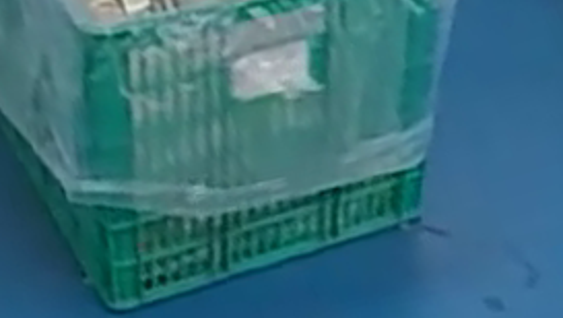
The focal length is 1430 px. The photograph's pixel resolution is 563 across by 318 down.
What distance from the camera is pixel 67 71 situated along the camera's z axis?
1.551 m

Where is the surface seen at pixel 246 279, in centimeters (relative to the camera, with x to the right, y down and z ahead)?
(-4.3, 14.7, 176.1)

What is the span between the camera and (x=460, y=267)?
5.799 ft

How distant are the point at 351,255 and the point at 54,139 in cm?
40.2

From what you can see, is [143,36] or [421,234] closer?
[143,36]

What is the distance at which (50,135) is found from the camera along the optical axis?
5.435 ft

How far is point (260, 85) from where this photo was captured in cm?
160.8

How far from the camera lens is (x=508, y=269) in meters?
1.744

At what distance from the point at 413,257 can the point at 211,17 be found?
0.435m

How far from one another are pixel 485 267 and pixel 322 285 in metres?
0.201

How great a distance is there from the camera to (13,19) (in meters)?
1.646

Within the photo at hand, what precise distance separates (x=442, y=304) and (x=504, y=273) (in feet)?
0.293

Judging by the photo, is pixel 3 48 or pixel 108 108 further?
pixel 3 48

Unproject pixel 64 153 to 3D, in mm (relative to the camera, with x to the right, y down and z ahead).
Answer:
(-247, -6, 1641)

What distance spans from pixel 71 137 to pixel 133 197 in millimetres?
96

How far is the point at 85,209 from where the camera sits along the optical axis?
5.552 ft

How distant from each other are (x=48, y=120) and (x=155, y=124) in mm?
135

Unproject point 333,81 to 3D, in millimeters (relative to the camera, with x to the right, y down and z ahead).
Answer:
(60, -91, 1675)

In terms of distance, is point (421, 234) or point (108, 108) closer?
point (108, 108)

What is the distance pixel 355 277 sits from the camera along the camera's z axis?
177.6 centimetres

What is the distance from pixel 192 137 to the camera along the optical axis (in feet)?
5.246
